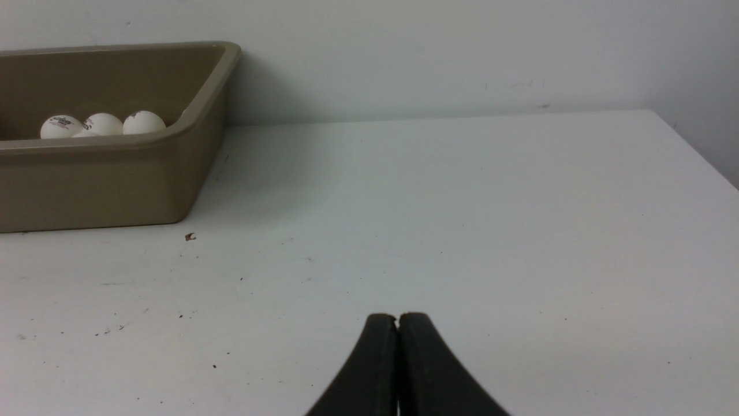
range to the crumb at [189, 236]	41.0 cm
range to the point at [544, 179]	46.5 cm
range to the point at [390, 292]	35.1 cm
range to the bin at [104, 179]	38.9 cm
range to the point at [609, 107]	58.8 cm
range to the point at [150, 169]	38.3 cm
